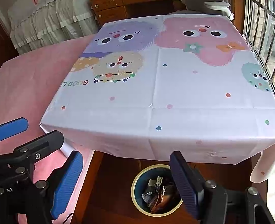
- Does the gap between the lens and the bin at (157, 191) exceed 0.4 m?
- Yes
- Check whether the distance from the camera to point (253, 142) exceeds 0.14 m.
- Yes
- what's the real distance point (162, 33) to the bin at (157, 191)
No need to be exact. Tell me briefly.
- About 0.72 m.
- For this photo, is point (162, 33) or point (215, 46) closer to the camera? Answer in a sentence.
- Point (215, 46) is in front.
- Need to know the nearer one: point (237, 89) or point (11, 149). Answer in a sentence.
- It looks like point (237, 89) is nearer.
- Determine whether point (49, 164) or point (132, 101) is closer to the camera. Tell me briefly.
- point (132, 101)
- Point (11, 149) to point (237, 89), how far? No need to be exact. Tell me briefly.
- 0.95 m or so.
